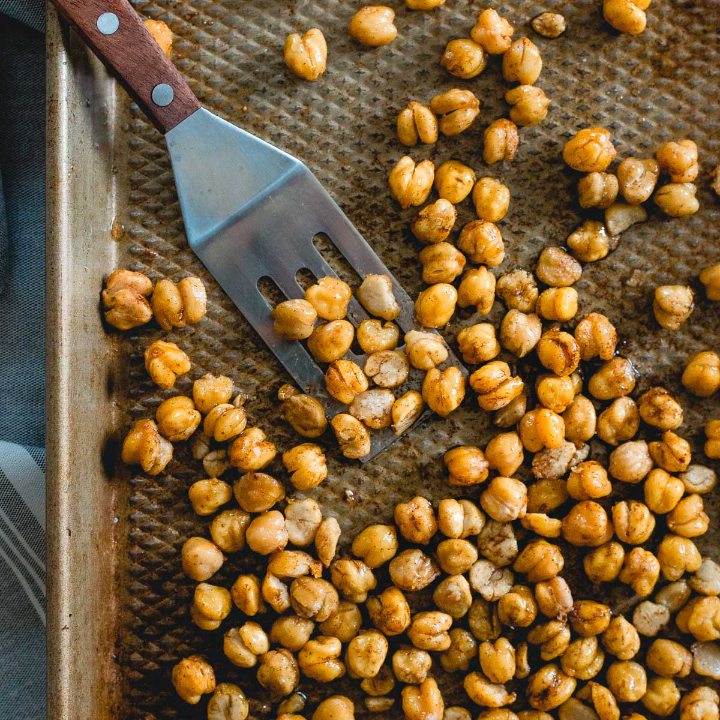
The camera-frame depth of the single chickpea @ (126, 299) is 260 mm.
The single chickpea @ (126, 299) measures 10 mm across.
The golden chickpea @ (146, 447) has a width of 11 mm.
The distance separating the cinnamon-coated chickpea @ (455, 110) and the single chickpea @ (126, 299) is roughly 89 mm.
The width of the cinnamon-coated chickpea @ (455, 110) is 10 mm.
